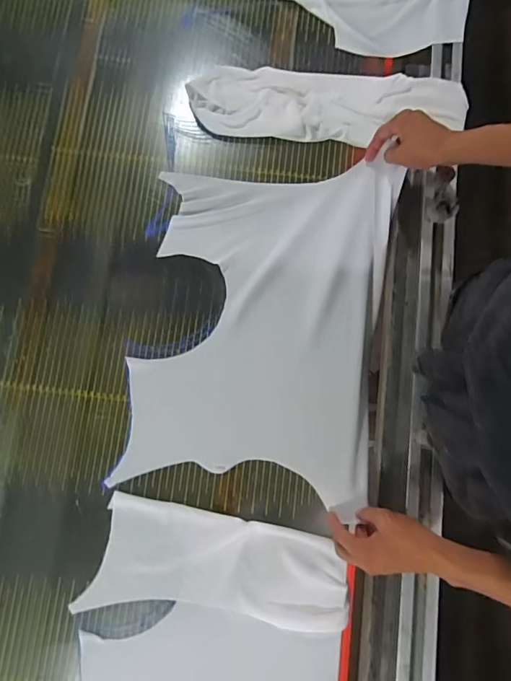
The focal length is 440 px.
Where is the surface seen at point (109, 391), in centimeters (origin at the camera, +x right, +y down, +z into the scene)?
(-22.3, 7.7, 67.3)

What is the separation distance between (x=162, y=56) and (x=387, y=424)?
2.429ft

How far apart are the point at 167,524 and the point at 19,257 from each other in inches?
18.89

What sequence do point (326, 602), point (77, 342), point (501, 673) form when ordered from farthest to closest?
1. point (501, 673)
2. point (77, 342)
3. point (326, 602)

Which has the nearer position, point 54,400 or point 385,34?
point 54,400

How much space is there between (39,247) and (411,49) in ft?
2.37

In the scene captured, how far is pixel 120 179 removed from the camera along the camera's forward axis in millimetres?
734

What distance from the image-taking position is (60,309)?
69.5 centimetres

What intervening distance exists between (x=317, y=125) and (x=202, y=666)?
2.761 feet

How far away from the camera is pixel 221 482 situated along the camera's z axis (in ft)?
2.13

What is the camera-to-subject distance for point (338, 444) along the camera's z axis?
0.67 m

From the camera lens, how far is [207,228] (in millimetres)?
709

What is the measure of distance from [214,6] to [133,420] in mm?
756

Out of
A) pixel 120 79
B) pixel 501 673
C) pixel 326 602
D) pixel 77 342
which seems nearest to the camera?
pixel 326 602

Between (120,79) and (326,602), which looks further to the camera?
(120,79)

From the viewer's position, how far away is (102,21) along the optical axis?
79.8cm

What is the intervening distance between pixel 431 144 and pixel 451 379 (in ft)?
1.06

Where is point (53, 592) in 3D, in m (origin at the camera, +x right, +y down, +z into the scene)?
(-0.290, 0.361, 0.633)

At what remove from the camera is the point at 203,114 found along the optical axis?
2.403 ft

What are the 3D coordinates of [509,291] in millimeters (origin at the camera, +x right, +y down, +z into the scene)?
(217, -42, 379)

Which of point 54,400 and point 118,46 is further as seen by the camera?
point 118,46

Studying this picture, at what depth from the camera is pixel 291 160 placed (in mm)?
735

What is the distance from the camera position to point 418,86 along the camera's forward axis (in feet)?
2.41
